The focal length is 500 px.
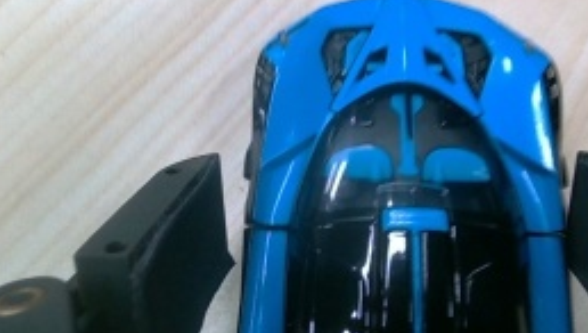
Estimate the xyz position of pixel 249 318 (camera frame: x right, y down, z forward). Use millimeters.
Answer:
(-7, 24, 80)

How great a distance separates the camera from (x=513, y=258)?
7.7 cm

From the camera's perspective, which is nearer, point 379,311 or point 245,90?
point 379,311

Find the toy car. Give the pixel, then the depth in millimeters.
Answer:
(402, 222), 76 millimeters

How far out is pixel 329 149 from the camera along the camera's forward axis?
0.286 ft

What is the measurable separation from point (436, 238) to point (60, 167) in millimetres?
101

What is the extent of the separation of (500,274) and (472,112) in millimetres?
33

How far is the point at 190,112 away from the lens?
0.135m

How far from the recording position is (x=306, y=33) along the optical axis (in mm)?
112

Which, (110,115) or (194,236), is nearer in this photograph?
(194,236)

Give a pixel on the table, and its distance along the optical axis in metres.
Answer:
(37, 28), 0.147 metres

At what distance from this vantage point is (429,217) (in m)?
0.076

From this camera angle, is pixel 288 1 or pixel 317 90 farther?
pixel 288 1

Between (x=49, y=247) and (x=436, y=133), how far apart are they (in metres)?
0.098

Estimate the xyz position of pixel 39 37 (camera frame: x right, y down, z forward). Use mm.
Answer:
(-71, -36, 146)

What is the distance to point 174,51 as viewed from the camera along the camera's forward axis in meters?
0.141

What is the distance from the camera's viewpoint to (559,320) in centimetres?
7.5

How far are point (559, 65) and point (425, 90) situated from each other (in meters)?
0.058

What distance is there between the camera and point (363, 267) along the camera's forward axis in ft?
0.247
